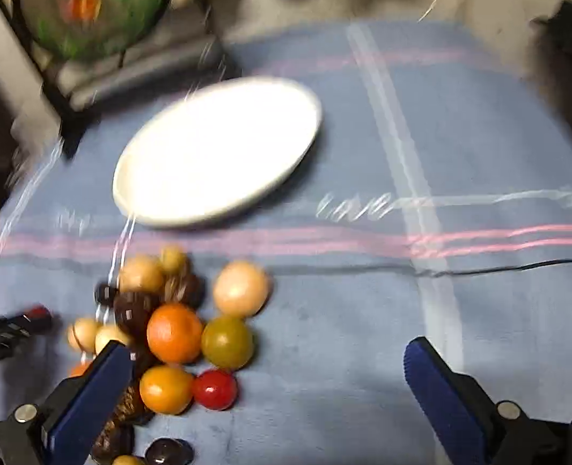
Depth-wise, which is further back, the point at column 427, row 237 or the point at column 461, row 413?
=> The point at column 427, row 237.
Depth ordering question: the point at column 327, row 440 in front of the point at column 329, row 354 relative to the camera?
=> Yes.
What distance is the point at column 68, row 123 from the camera at?
=> Approximately 0.521 metres.
The point at column 282, row 261 closer than 0.2 metres to the lens?
=> No.
How far away from the viewer does the point at column 528, row 211 sit?
=> Approximately 0.239 metres.
